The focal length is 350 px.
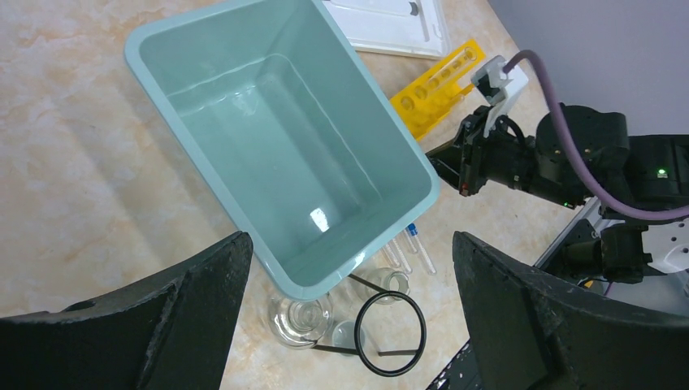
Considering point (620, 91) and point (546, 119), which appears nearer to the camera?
point (546, 119)

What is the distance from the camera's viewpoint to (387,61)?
601mm

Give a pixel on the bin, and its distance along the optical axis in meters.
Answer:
(284, 138), 0.490 meters

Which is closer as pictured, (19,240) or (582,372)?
(582,372)

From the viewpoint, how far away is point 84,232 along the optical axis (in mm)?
375

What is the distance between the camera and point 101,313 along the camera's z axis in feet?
0.215

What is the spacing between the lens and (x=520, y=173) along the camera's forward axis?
38.7 centimetres

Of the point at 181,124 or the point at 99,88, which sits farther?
the point at 99,88

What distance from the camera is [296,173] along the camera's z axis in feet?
1.588

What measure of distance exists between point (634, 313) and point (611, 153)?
0.963 ft

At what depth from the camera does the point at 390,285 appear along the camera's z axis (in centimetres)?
43.7

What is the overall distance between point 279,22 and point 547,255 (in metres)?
0.586

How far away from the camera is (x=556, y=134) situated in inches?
12.22

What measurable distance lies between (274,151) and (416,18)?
39.3 cm

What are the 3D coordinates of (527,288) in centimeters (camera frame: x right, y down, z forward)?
(4.4, 2.3, 8.6)

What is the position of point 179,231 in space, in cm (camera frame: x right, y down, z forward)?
(-20.2, 4.4, 41.2)

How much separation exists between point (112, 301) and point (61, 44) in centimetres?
48.7

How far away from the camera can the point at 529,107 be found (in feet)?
2.362
